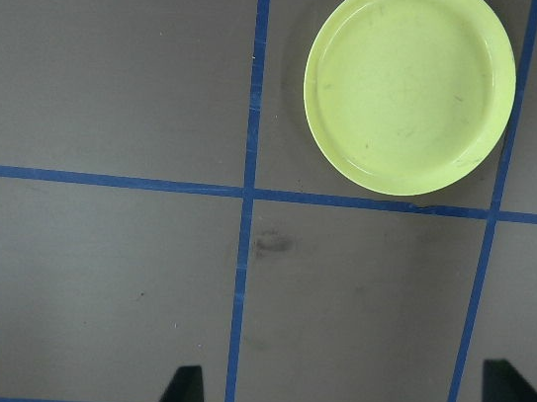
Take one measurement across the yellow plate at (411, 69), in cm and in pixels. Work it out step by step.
Physical span ~ 18.5 cm
Opposite edges: (316, 37), (503, 131)
Apparent span = sqrt((503 - 316)**2 + (131 - 37)**2) = 209 px
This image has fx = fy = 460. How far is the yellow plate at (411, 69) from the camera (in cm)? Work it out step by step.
Depth = focal length * physical span / apparent span = 460 * 18.5 / 209 = 40.7 cm
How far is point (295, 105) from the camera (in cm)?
40.6
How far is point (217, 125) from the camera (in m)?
0.406
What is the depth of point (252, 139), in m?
0.411
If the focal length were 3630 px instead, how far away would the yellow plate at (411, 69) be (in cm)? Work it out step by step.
Depth = focal length * physical span / apparent span = 3630 * 18.5 / 209 = 321.3 cm
